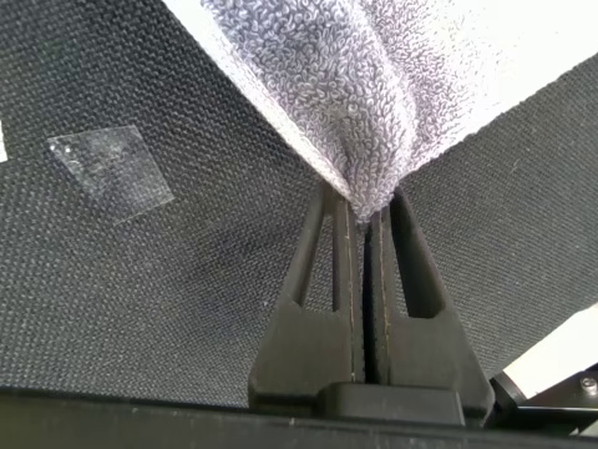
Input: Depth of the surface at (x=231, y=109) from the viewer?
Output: 4.4 in
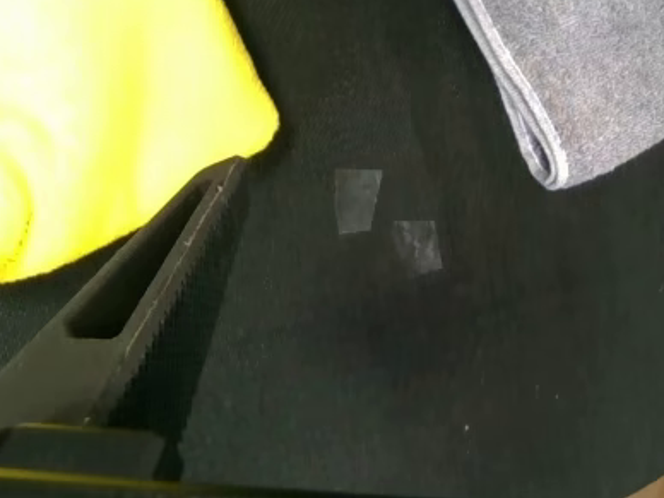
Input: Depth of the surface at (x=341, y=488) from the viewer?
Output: 10.2 in
